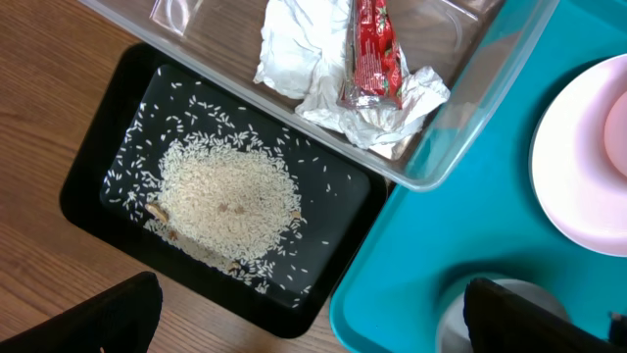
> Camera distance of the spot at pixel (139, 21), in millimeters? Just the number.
301
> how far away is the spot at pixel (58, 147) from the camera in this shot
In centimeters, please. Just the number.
33.4
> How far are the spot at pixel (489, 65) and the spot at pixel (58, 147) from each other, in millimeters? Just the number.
418
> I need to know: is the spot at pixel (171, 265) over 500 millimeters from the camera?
no
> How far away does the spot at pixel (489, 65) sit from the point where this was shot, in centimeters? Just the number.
23.7
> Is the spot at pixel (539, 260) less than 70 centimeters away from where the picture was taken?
yes
